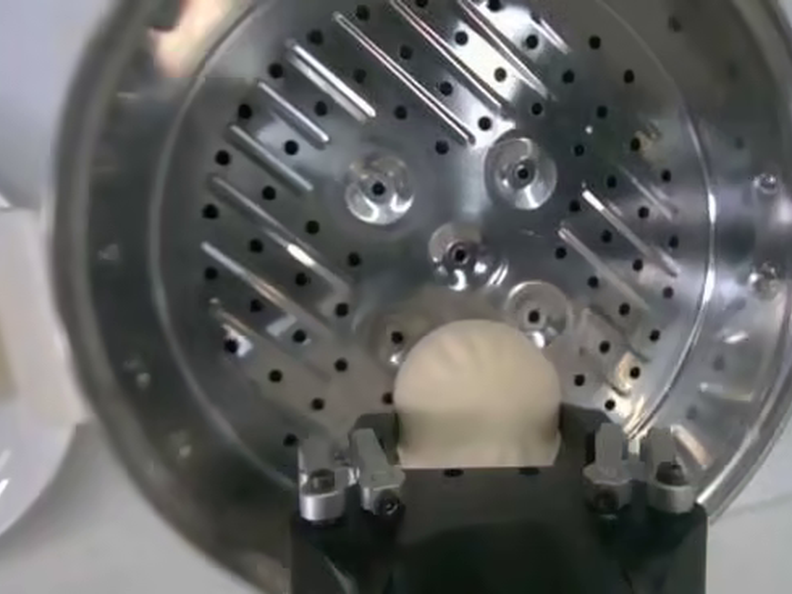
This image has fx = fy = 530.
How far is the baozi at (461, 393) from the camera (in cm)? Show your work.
Actual size ≈ 7.3 cm
Edge pixels: (395, 393), (561, 393)
Size in the image = 561 − 395 = 166 px
Distance from the camera = focal length × actual size ÷ size in the image = 530 × 7.3 ÷ 166 = 23.3 cm
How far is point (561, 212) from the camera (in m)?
0.278
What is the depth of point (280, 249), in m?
0.249
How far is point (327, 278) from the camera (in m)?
0.255
